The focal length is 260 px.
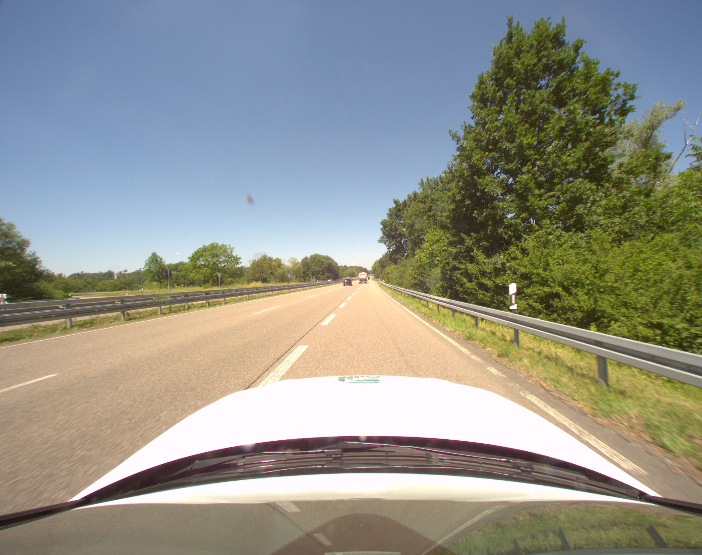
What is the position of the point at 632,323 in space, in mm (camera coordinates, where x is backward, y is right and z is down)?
(-5278, 5560, 938)

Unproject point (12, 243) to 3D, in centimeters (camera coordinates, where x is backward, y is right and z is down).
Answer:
(-2682, -3508, -327)

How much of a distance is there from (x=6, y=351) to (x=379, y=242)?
114ft

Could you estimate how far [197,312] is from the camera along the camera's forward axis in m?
13.9

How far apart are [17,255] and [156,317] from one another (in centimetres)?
3020

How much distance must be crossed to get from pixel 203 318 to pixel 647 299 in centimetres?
1422

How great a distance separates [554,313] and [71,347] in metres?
12.6

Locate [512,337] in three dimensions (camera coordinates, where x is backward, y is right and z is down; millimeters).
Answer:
(-6394, 3808, 1471)

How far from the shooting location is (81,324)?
992 cm

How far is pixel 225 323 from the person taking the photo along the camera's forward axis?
32.6 ft

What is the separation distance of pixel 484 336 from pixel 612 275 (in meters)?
3.18

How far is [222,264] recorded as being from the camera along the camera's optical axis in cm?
5604

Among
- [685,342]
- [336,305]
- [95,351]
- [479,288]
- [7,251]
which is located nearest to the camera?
[685,342]

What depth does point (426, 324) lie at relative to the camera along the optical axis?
8872 mm

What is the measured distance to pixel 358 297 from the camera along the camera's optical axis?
23.0m

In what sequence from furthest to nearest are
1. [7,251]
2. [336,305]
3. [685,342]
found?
1. [7,251]
2. [336,305]
3. [685,342]

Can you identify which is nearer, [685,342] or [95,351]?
[685,342]

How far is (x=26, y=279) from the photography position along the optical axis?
28.6 meters

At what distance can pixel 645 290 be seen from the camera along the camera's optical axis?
5630 mm

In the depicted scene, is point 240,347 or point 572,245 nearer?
point 240,347

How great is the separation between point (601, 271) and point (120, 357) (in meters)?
11.1

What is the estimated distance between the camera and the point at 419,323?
915 centimetres

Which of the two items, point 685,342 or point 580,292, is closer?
point 685,342
